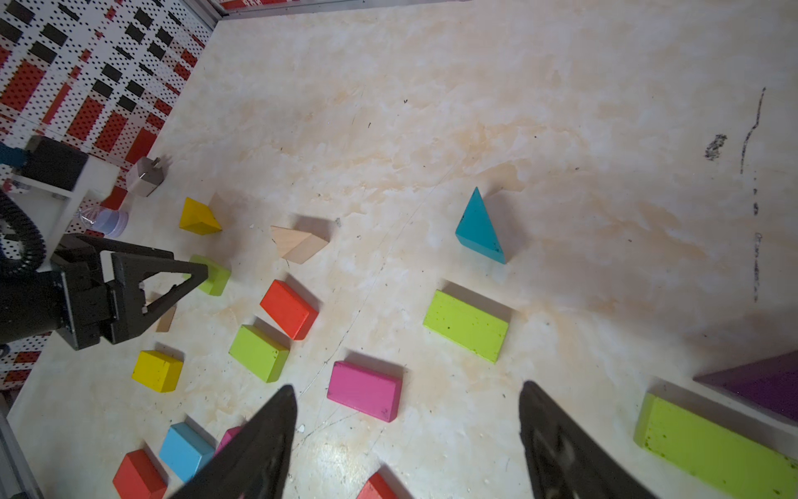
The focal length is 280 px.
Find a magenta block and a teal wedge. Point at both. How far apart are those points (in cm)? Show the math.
Magenta block: pixel (365, 391), depth ≈ 22.6 cm
Teal wedge: pixel (479, 229), depth ≈ 21.3 cm
Offset in the image plane ≈ 15.1 cm
Depth offset = 22.6 − 21.3 = 1.3 cm
Straight-line distance = √(offset in the image plane² + depth offset²) = √(15.1² + 1.3²) = 15.2 cm
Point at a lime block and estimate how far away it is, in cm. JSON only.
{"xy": [466, 323], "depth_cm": 21.2}
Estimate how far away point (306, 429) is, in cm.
25.2
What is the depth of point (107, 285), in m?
0.231
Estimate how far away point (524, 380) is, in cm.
20.2
